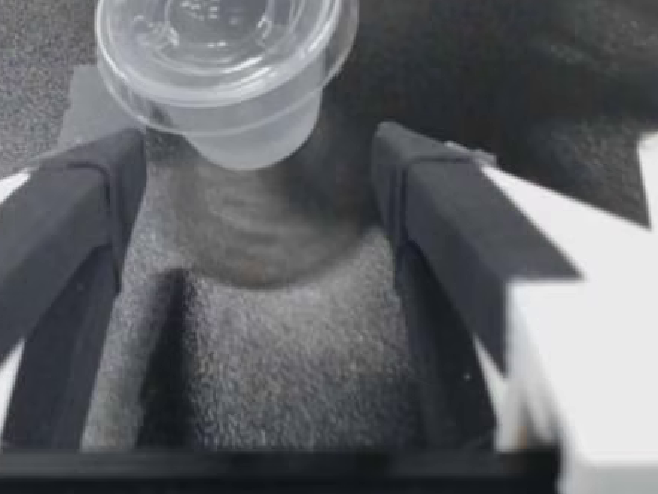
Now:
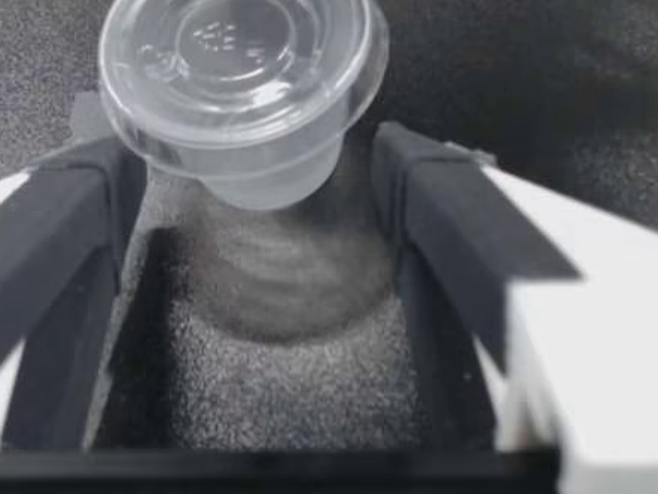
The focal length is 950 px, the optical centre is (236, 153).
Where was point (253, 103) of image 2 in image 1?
[236, 66]
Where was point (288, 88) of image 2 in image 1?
[266, 52]
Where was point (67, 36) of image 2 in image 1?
[65, 13]
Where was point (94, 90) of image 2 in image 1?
[91, 62]
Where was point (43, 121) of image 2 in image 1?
[44, 92]
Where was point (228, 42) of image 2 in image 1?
[213, 12]
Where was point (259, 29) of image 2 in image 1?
out of view
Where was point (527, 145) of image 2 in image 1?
[488, 106]
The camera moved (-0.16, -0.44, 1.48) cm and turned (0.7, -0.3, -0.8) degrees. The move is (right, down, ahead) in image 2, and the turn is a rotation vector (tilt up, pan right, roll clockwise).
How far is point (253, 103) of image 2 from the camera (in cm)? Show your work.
In image 1: (236, 66)
Lens distortion: small
With the camera's turn undone = (236, 66) rotated by (-0.7, 0.3, 0.8) degrees = (242, 78)
Parallax in y = 78 − 103 = -25 px
Pixels from centre = 78 − 153 = -75 px
Depth = (focal length × move down − pixels from centre × move ahead) ÷ parallax = (950 × (-0.44) − (-75) × 1.48) ÷ (-25) = (-418 − (-111)) ÷ (-25) = -307 ÷ (-25) = 12.3 cm
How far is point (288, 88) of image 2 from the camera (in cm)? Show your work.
In image 1: (266, 52)
Lens distortion: small
With the camera's turn undone = (266, 52) rotated by (-0.7, 0.3, 0.8) degrees = (272, 64)
Parallax in y = 64 − 88 = -24 px
Pixels from centre = 64 − 153 = -89 px
Depth = (focal length × move down − pixels from centre × move ahead) ÷ parallax = (950 × (-0.44) − (-89) × 1.48) ÷ (-24) = (-418 − (-131.72)) ÷ (-24) = -286.28 ÷ (-24) = 11.9 cm
